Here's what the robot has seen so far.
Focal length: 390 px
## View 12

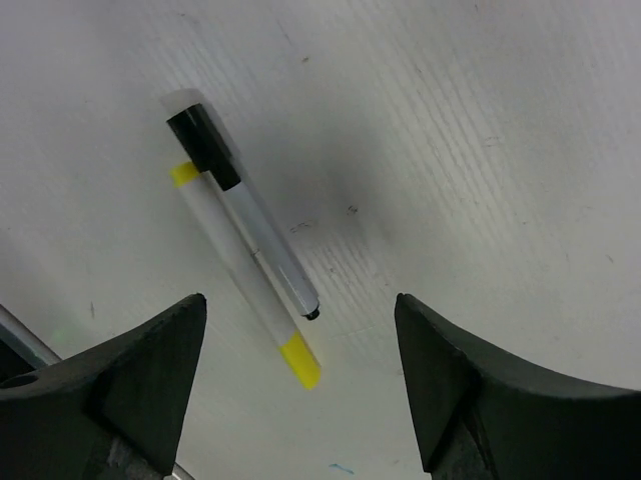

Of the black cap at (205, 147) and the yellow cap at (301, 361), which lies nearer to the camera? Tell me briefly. The black cap is the nearer one.
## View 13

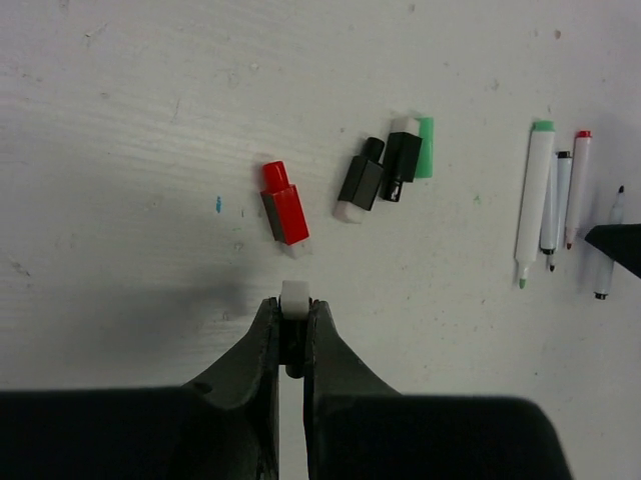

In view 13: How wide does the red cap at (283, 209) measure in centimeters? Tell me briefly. roughly 1.6 centimetres
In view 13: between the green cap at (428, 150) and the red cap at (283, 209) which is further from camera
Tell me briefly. The green cap is further.
